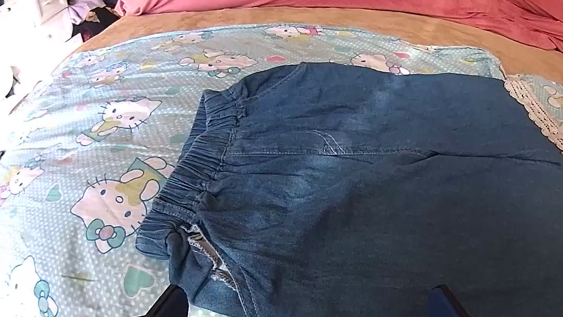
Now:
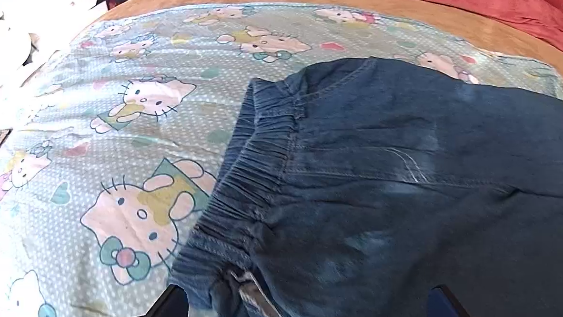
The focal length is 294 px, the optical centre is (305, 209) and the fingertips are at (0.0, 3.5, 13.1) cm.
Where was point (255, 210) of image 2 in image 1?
[202, 183]
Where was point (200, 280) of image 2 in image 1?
[159, 232]
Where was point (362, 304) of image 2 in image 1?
[279, 240]
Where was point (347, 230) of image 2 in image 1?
[274, 193]
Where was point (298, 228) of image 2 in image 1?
[235, 194]
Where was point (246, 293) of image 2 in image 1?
[192, 240]
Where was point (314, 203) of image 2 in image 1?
[247, 175]
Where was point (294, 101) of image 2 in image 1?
[237, 104]
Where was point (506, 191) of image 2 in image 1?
[422, 155]
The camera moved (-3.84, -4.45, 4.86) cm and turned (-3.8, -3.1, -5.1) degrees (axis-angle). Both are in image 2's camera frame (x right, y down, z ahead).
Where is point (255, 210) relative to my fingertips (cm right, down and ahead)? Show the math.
Same point in image 1: (202, 183)
Lens distortion: small
Corrected for the turn = (202, 183) rotated by (3.8, 3.1, 5.1) degrees = (222, 156)
Parallax in y = 156 − 210 = -54 px
Pixels from centre = 156 − 209 = -53 px
Depth = (focal length × move down − pixels from centre × move ahead) / parallax = (294 × (-4.45) − (-53) × 4.86) / (-54) = (-1308.3 − (-257.58)) / (-54) = -1050.72 / (-54) = 19.5 cm
Right of the camera = (x − centre x) × depth / focal length = (255 − 305) × 19.5 / 294 = -3.3 cm
Down from the camera = (y − centre y) × depth / focal length = (210 − 209) × 19.5 / 294 = 0.1 cm
From the fingertips = (right, down, depth) − fingertips = (-3.3, 0.1, 19.5) − (0.0, 3.5, 13.1) = (-3.3, -3.4, 6.4) cm
Would the fingertips close on that exact spot? no
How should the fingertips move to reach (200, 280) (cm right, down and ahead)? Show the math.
Same point in image 1: (159, 232)
Lens distortion: noticeable, but triangulation still works here
Corrected for the turn = (159, 232) rotated by (3.8, 3.1, 5.1) degrees = (178, 200)
Parallax in y = 200 − 280 = -80 px
Pixels from centre = 200 − 209 = -9 px
Depth = (focal length × move down − pixels from centre × move ahead) / parallax = (294 × (-4.45) − (-9) × 4.86) / (-80) = (-1308.3 − (-43.74)) / (-80) = -1264.56 / (-80) = 15.8 cm
Right of the camera ≈ -6.1 cm
Down from the camera ≈ 4.1 cm
From the fingertips = (right, down, depth) − fingertips = (-6.1, 4.1, 15.8) − (0.0, 3.5, 13.1) = (-6.1, 0.6, 2.7) cm
Would the fingertips close on that exact spot? no
